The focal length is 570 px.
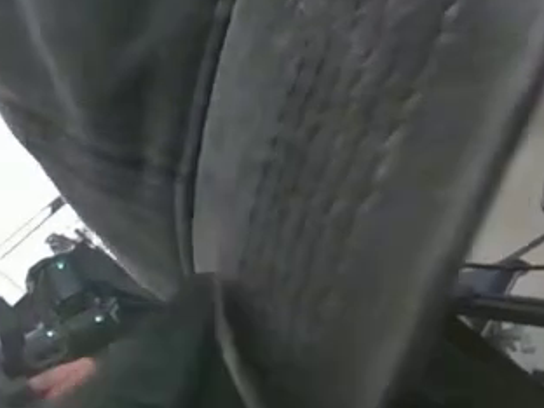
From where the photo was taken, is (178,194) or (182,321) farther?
(178,194)

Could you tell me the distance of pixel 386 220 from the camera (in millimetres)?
74

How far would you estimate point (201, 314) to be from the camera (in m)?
0.083

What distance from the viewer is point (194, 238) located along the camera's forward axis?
0.111 meters

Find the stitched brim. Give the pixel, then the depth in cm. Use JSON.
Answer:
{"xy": [363, 145], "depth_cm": 7.8}

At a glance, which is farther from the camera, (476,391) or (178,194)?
(178,194)

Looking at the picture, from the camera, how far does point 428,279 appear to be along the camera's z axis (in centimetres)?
6.9

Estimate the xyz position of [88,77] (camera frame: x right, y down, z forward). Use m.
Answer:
(-0.042, -0.029, 0.125)

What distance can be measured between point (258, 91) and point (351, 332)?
0.139 feet

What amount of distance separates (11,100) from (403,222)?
112 mm

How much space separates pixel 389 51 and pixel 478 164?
0.019 meters

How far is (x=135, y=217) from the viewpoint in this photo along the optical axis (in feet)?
0.420

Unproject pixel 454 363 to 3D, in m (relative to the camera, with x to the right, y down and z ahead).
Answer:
(0.022, 0.020, 0.072)

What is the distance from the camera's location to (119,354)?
0.069 metres

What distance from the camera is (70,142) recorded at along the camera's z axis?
0.132m

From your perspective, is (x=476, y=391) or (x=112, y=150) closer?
(x=476, y=391)

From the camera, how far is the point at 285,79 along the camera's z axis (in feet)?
0.295
